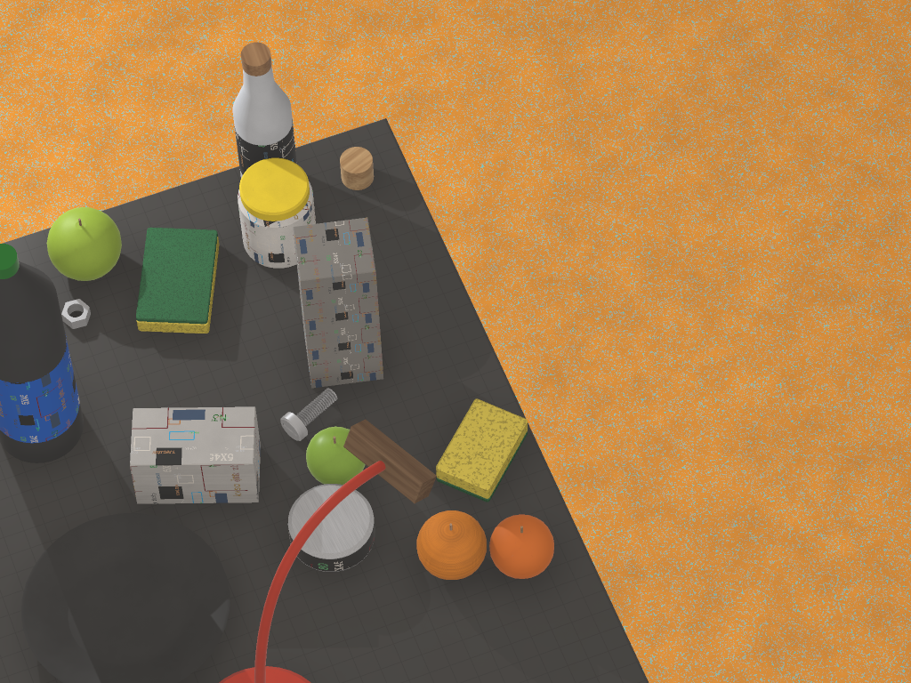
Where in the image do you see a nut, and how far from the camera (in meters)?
(76, 307), 3.708 meters

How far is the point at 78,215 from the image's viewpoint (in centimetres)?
369.3

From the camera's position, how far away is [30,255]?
3752 millimetres

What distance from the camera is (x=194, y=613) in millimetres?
3515

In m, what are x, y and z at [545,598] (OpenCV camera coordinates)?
(0.089, 0.253, 3.524)

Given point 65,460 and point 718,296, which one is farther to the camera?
point 718,296

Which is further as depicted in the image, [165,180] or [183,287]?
[165,180]

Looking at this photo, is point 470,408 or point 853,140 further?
point 853,140

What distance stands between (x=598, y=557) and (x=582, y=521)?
0.172 ft

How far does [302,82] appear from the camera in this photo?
4.707m

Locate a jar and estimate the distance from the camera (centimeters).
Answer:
(274,210), 365.3 centimeters

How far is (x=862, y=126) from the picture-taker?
15.259ft

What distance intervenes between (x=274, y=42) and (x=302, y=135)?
157 mm

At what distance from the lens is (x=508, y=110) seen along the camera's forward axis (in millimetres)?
4676

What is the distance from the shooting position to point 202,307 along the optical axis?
368.3 centimetres

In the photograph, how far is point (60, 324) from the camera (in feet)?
11.386

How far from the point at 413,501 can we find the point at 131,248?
2.026 feet

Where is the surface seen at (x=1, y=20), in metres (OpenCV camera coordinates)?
(-0.604, -0.428, 4.772)

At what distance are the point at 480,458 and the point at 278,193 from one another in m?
0.348
